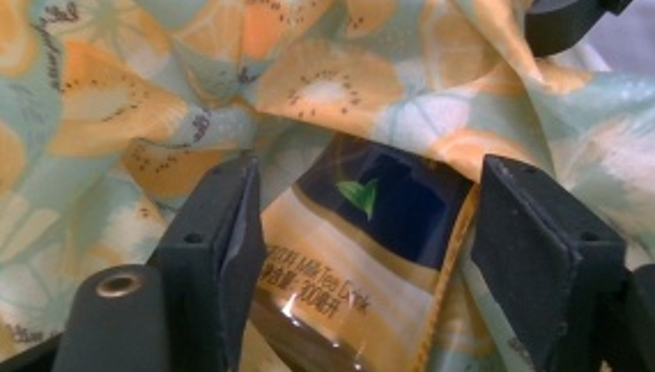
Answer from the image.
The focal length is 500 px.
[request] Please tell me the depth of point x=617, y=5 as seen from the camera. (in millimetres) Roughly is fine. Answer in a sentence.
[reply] It's 123 mm away.
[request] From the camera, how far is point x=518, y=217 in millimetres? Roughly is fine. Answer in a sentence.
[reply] That's 81 mm.
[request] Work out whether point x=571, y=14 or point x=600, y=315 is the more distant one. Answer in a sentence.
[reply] The farther one is point x=571, y=14.
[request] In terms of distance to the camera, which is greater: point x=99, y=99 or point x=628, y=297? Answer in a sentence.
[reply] Point x=99, y=99 is farther.
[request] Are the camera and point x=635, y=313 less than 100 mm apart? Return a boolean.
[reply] True
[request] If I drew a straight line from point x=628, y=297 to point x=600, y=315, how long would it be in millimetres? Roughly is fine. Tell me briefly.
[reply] 6 mm
